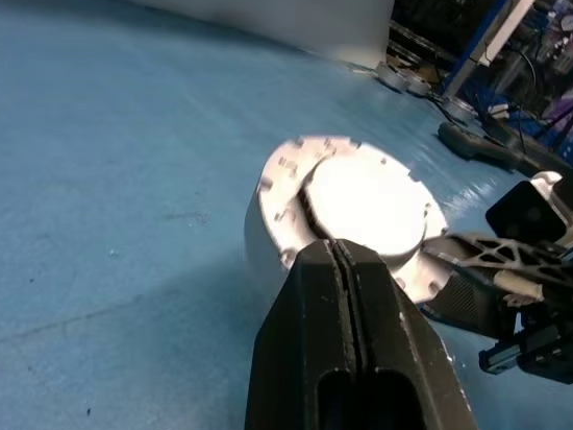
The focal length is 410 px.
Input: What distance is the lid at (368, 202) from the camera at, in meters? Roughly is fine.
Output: approx. 0.14 meters
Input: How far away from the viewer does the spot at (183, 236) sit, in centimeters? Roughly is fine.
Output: approx. 23 centimeters
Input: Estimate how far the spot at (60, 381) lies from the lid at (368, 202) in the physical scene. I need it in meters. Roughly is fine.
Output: approx. 0.12 meters
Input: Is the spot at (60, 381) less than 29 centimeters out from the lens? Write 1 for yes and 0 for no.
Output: 1
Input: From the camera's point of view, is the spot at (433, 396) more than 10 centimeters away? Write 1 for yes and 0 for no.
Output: 0
